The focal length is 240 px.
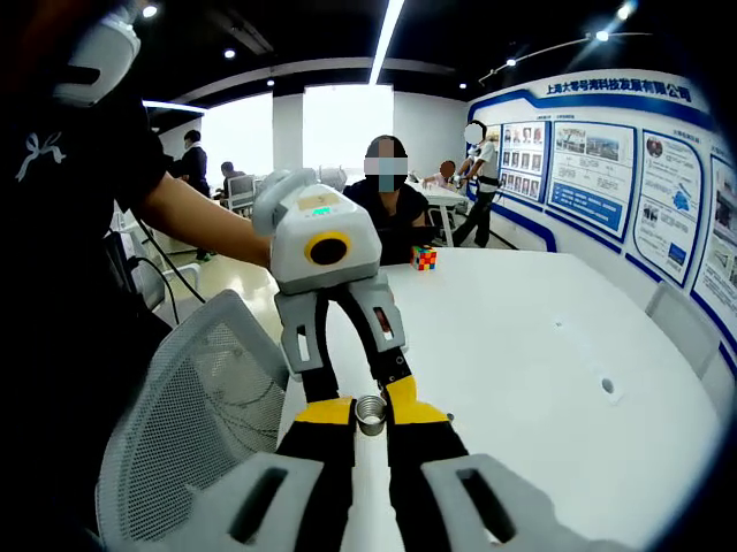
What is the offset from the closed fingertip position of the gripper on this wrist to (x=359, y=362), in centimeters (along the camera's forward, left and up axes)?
(26.6, 2.6, -6.9)

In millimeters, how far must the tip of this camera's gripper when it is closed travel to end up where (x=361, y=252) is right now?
89

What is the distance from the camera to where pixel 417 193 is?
3.607ft

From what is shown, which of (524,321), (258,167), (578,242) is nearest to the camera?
(524,321)

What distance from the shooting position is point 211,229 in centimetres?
24.4

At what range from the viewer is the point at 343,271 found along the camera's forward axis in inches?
6.60

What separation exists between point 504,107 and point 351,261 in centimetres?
406.8

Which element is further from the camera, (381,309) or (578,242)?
(578,242)

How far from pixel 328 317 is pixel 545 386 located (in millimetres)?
444

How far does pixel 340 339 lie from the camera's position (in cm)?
43.8

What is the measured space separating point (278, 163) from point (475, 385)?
16.063 ft

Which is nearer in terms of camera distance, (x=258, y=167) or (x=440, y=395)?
(x=440, y=395)

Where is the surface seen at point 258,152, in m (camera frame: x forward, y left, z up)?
(3.841, 2.218, 2.567)

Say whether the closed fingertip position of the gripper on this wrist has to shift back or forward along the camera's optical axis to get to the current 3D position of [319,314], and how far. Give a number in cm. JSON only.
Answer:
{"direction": "forward", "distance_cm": 4.8}

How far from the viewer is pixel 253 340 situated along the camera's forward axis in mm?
338

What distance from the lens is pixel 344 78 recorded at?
3.253 meters

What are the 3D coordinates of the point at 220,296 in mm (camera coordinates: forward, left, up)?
(294, 214, -17)

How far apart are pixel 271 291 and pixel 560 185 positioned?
3.200 metres

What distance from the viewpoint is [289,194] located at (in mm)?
146

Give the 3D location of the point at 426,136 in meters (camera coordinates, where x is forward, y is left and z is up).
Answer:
(3.944, -1.028, 2.831)

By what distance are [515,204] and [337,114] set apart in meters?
3.431

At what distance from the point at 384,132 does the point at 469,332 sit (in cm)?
453.2

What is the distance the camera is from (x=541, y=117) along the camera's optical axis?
1875 millimetres

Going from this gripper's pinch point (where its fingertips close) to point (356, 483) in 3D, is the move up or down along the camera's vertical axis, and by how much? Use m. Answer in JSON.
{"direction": "down", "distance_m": 0.170}

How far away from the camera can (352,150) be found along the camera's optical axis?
13.303ft

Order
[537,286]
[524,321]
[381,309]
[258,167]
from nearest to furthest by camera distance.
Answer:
[381,309]
[524,321]
[537,286]
[258,167]

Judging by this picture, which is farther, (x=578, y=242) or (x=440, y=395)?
(x=578, y=242)
